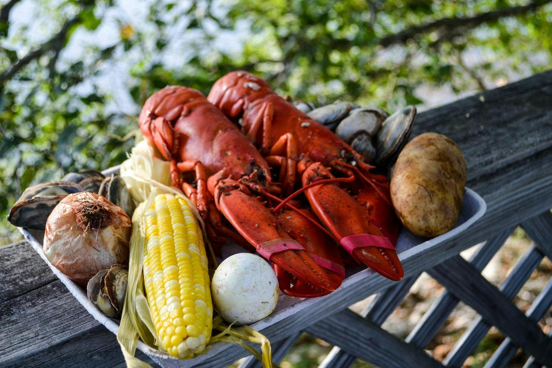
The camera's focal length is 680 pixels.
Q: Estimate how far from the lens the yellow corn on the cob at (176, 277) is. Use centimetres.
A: Estimated at 53.1 cm.
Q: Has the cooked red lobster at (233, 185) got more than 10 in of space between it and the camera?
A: Yes
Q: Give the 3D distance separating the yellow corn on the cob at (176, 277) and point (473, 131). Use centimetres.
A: approx 42.1 cm
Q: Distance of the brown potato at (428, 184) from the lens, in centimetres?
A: Estimated at 59.7 cm.
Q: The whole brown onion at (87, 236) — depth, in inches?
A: About 22.2 in.
